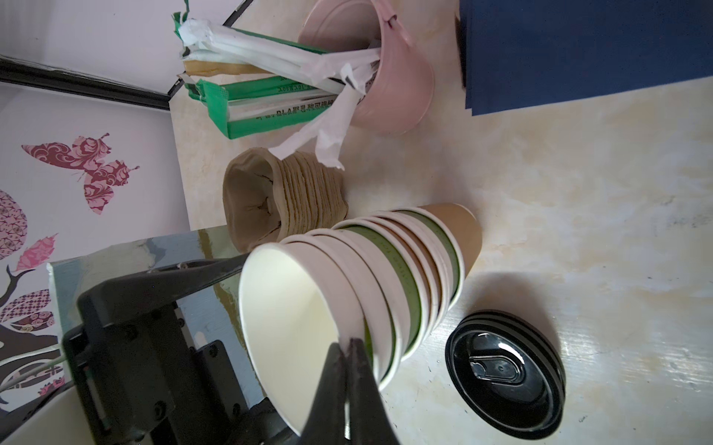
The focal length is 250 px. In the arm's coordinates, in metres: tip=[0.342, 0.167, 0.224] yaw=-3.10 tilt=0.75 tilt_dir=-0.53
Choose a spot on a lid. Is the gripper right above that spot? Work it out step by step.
Lid: at (506, 369)
Going straight down, the gripper lands at: (366, 342)
Offset right in the picture ≈ 0.035 m
Offset up in the picture ≈ -0.092 m
Picture right, in the arm's axes = (cos(yaw), sin(yaw)) = (cos(-3.10), sin(-3.10)) = (-0.999, -0.042)
Picture up, in the arm's axes = (-sin(yaw), cos(yaw)) = (0.042, -0.999)
Move = offset right · picture right + offset up · picture up = 0.035 · (-0.999, -0.042) + (-0.092) · (0.042, -0.999) = (-0.039, 0.090) m
Target = tip + move = (0.342, 0.167) + (-0.039, 0.090) = (0.303, 0.257) m
Distance to move = √((-0.039)² + 0.090²) = 0.098 m
Lined up (within 0.02 m)? 0.098 ≥ 0.02, so no
